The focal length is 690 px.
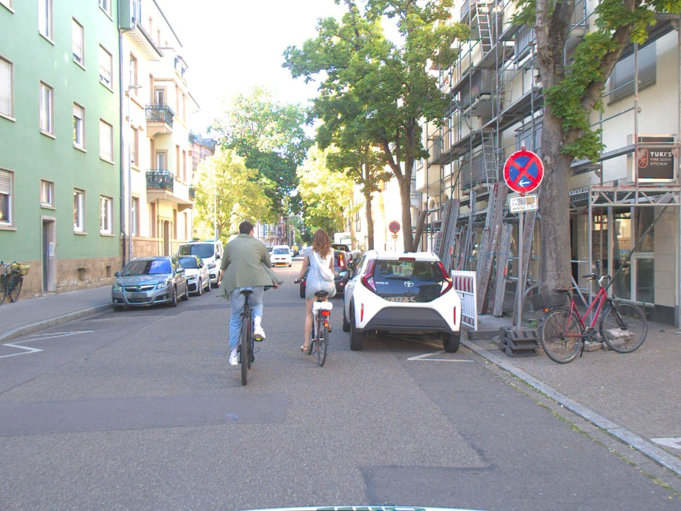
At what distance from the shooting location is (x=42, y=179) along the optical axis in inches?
857

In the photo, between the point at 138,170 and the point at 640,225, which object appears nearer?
the point at 640,225

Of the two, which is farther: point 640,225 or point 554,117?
point 640,225

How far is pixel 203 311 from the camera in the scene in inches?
726

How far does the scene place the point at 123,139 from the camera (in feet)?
102

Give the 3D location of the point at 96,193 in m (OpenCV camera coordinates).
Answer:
(-9.77, -2.38, 27.44)

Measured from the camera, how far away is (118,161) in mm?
30469

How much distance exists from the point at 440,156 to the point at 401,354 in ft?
78.1

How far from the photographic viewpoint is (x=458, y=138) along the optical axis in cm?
2763

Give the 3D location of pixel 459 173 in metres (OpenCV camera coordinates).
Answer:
(4.78, -3.12, 27.59)

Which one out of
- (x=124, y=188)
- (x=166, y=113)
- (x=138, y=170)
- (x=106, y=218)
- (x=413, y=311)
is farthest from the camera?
(x=166, y=113)

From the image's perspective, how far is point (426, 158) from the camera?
29.4 m

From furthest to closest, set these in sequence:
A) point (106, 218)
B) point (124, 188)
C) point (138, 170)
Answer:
point (138, 170)
point (124, 188)
point (106, 218)

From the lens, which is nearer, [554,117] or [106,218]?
[554,117]

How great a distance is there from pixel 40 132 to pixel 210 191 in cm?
4580

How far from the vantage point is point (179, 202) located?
4253 cm

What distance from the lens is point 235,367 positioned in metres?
8.16

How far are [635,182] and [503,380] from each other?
16.6 feet

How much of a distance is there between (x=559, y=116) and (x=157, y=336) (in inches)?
323

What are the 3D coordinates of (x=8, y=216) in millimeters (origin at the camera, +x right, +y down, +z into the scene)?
(-9489, -1051, 19554)

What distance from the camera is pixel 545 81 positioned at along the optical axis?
10558 mm

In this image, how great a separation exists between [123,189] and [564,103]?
24.5 meters

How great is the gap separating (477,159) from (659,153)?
14953mm
